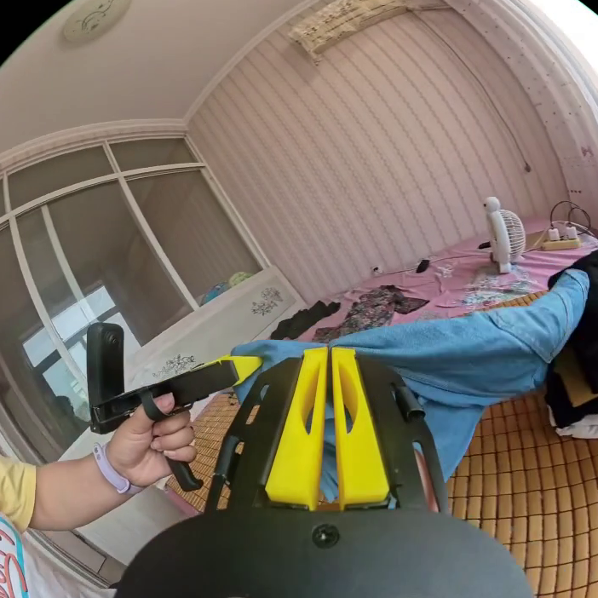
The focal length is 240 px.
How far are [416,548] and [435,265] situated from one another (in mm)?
1596

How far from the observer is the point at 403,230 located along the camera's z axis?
5.849 feet

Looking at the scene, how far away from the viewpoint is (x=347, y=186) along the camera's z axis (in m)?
1.854

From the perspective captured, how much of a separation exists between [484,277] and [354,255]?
1263mm

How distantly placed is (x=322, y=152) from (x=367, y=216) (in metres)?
0.663

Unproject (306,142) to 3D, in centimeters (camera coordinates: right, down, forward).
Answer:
(3.0, -133.6, 184.6)

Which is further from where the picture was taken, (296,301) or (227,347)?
(296,301)

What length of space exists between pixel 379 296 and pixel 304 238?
3.861 ft

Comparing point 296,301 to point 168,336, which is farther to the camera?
point 296,301

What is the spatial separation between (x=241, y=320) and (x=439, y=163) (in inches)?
76.06

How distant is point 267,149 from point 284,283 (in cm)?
130.0

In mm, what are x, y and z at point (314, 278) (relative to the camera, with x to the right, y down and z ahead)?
(151, -206, 2345)

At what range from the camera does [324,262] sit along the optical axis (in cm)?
223.1

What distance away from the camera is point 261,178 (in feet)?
7.076

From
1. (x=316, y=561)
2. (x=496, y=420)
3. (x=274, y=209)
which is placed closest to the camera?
(x=316, y=561)

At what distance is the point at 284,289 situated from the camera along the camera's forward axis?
2376 millimetres

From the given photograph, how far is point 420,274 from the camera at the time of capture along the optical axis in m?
1.368

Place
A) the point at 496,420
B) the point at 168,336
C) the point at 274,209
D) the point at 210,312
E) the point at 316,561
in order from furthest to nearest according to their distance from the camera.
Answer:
1. the point at 274,209
2. the point at 210,312
3. the point at 168,336
4. the point at 496,420
5. the point at 316,561

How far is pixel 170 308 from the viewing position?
1.796 meters

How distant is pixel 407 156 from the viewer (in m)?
1.542

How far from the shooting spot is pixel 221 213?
242.3 cm

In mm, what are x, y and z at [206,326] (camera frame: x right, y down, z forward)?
(-677, 182, 1680)
